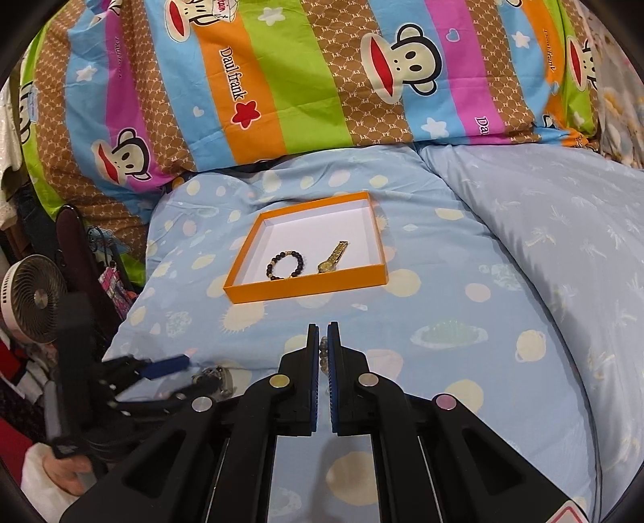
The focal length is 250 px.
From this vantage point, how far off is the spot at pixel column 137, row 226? It's roughly 24.3 inches from the lens.
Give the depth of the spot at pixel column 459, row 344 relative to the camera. Close to 7.8 inches.
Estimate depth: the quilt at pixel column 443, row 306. About 9.2 inches.
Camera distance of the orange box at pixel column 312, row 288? Roughly 11.6 inches.
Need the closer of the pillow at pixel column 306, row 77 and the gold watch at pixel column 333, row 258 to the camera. It's the gold watch.
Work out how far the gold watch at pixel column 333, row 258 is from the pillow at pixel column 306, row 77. They're about 16.2 inches apart.
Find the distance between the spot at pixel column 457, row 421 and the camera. Roughly 2.2 inches.
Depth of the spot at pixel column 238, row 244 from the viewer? 17.7 inches.
